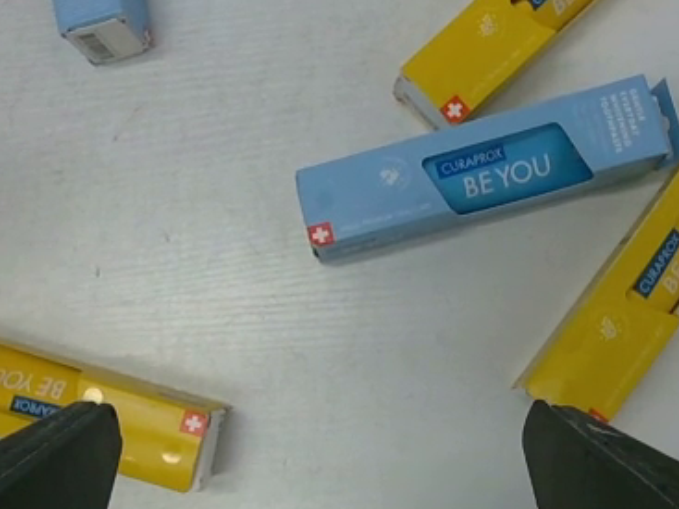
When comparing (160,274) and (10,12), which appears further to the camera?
(10,12)

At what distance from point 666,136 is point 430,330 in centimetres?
13.2

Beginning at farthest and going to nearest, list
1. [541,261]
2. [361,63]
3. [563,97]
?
[361,63], [541,261], [563,97]

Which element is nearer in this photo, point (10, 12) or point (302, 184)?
point (302, 184)

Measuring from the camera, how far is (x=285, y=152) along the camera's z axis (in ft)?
1.186

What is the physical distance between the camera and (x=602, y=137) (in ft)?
1.040

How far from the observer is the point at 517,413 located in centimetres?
33.1

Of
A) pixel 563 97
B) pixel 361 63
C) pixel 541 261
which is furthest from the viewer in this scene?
pixel 361 63

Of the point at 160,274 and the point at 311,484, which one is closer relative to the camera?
the point at 311,484

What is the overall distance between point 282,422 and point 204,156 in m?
0.136

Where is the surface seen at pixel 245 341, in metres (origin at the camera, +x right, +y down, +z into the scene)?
(-0.045, 0.042, 0.347)

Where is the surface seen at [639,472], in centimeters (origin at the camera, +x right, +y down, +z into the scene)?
(4.1, 3.0, 9.9)

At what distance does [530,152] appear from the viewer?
0.327 metres

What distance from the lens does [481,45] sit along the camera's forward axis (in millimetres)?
325

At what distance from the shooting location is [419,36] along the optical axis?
14.44 inches

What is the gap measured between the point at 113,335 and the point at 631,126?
0.837ft

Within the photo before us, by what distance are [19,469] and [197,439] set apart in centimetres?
20.8

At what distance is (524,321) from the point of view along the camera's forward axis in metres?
0.338

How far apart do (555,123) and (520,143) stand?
1.7 centimetres

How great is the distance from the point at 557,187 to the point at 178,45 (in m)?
0.200

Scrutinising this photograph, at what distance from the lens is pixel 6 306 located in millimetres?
358

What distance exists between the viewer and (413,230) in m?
0.331

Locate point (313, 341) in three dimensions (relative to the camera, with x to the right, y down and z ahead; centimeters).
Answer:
(-1.2, 4.1, 34.4)
